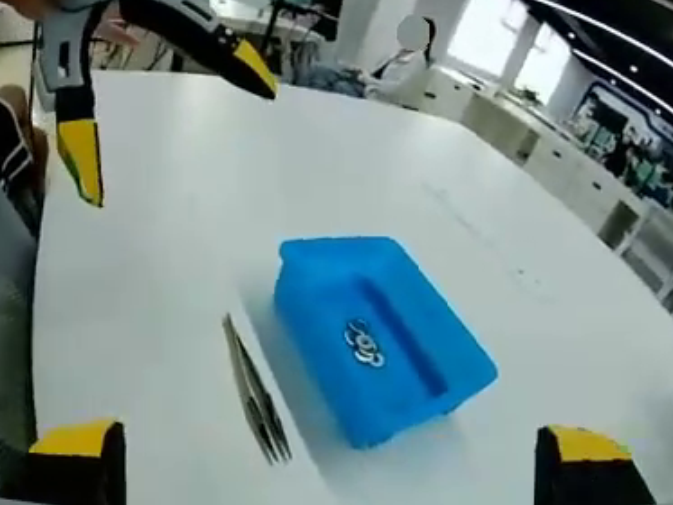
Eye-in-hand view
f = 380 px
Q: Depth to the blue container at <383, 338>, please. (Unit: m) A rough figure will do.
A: 0.33 metres
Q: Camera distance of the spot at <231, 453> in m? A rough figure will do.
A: 0.21 metres
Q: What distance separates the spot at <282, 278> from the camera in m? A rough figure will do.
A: 0.31 metres
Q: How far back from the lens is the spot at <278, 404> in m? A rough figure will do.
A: 0.25 metres
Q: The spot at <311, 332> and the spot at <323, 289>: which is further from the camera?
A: the spot at <323, 289>
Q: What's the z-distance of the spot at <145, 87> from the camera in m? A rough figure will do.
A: 0.62 metres
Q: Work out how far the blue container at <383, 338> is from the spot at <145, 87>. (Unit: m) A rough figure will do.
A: 0.63 metres
